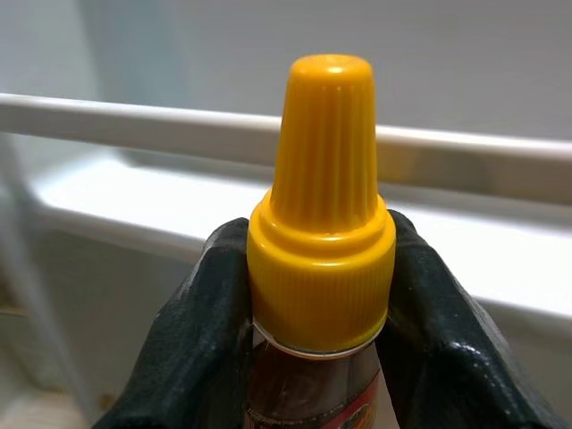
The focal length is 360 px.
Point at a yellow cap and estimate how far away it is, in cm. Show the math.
Position in the image: (320, 250)
Endpoints: (320, 55), (320, 354)
Span in the image = 354 − 55 = 299 px
Actual span ≈ 5.3 cm
Depth = focal length × actual span / span in the image = 360 × 5.3 / 299 = 6.4 cm
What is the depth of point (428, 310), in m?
0.060
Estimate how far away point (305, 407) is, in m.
0.076
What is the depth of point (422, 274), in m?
0.066
